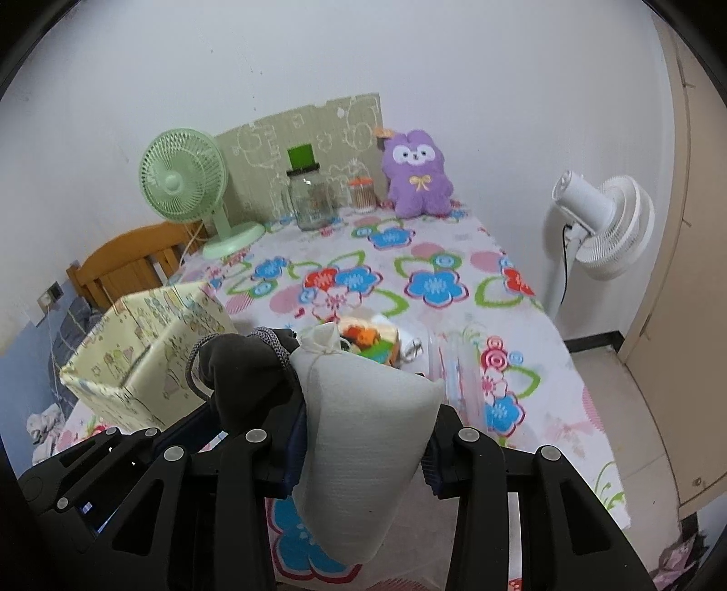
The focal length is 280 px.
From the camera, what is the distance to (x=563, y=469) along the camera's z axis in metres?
0.05

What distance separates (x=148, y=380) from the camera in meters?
0.17

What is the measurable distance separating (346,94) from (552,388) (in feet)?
2.26

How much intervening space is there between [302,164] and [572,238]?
652 millimetres

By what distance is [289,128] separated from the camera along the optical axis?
568 mm

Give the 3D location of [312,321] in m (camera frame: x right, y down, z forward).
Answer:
(-0.059, 0.012, 0.339)

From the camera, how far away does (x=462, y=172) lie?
0.61 m

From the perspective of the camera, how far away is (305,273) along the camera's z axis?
0.44 meters

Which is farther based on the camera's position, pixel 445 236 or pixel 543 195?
pixel 543 195

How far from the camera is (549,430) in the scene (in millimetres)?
174

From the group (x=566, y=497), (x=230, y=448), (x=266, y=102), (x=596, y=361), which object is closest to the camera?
(x=566, y=497)

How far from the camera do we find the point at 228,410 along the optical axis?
11.1 cm

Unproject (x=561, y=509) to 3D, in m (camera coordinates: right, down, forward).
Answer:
(0.049, 0.048, 0.042)

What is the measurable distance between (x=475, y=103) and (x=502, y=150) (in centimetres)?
14.2

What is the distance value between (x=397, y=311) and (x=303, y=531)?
0.820ft

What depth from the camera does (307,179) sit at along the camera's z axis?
0.53 metres

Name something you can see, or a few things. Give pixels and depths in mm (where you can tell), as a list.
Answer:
- white fan [604,227]
- grey pouch [245,368]: 115 mm
- small colourful soft toy [368,339]: 227 mm
- white cloth bag [364,432]: 80 mm
